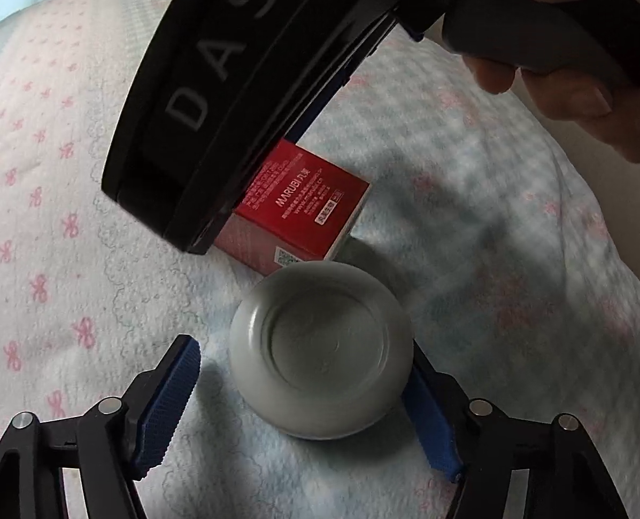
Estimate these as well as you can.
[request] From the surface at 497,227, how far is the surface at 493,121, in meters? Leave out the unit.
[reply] 0.11
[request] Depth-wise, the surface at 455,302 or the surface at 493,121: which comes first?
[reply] surface at 455,302
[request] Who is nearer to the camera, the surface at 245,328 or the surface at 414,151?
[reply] surface at 245,328
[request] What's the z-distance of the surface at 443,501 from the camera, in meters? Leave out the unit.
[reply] 0.10
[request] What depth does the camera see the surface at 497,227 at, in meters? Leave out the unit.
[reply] 0.17
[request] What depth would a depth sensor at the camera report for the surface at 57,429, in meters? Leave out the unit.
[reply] 0.06
